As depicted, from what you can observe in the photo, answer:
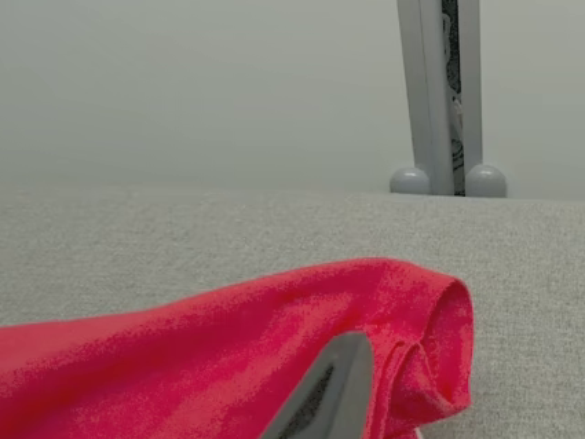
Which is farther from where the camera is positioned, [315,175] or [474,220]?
[315,175]

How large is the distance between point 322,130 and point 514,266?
1.308ft

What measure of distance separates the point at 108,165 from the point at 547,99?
16.78 inches

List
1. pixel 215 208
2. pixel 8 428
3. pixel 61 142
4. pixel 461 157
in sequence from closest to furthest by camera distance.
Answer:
pixel 8 428 < pixel 215 208 < pixel 461 157 < pixel 61 142

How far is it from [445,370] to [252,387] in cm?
5.2

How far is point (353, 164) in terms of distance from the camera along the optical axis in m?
0.668

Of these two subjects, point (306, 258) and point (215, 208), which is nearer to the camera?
point (306, 258)

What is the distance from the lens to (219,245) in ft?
1.078

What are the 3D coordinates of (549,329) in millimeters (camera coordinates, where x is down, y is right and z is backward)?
(40, 92, -234)

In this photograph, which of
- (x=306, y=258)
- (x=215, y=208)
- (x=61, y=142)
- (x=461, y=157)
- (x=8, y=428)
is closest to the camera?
(x=8, y=428)

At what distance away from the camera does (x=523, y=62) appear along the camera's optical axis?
575 mm

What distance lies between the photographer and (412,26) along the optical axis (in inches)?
23.05

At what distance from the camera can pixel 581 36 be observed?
0.545 metres

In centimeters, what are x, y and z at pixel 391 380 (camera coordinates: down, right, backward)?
(4.0, 2.4, -16.9)

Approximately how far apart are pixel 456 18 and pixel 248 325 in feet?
1.568

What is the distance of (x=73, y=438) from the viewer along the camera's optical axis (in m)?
0.166

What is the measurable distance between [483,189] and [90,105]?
36.9 cm

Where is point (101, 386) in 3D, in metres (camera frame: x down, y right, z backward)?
(0.038, -0.042, -0.171)

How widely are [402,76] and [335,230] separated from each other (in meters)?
0.317

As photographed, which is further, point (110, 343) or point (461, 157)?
point (461, 157)

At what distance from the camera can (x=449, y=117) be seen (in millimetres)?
627

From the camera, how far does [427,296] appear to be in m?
0.183

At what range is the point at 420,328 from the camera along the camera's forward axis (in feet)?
0.596
